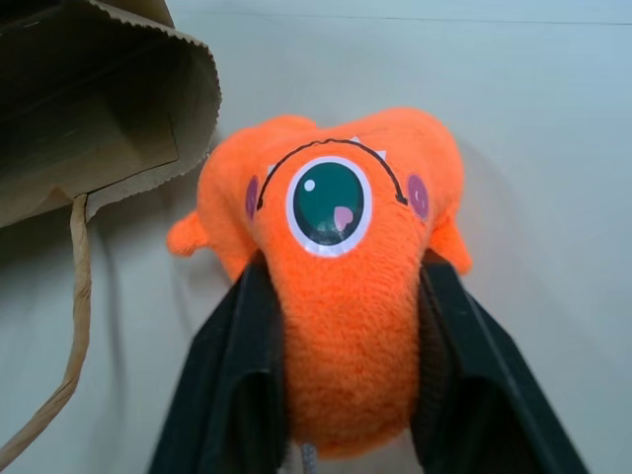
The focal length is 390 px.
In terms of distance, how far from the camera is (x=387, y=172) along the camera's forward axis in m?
0.082

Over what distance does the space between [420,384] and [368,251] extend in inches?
0.97

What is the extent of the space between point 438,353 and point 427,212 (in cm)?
3.5

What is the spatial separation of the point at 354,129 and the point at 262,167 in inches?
1.09

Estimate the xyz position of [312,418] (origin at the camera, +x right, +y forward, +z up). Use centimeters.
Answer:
(0.0, 6.6, -3.1)

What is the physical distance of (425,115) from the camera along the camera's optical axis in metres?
0.126

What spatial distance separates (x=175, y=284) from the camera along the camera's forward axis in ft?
0.494

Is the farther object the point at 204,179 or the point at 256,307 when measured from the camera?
the point at 204,179

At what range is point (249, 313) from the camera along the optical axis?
65 mm

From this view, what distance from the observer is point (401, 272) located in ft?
0.232

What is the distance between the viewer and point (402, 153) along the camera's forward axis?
0.297ft

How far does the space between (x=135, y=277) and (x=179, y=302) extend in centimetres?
2.3

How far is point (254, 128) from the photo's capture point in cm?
12.2

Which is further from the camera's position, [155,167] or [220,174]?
[155,167]

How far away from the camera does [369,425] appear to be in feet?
0.215

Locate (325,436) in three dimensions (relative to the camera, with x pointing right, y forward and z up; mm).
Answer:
(2, 66, -34)

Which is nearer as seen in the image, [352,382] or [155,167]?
[352,382]

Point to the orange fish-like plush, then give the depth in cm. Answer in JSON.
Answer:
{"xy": [337, 257], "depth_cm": 7.1}
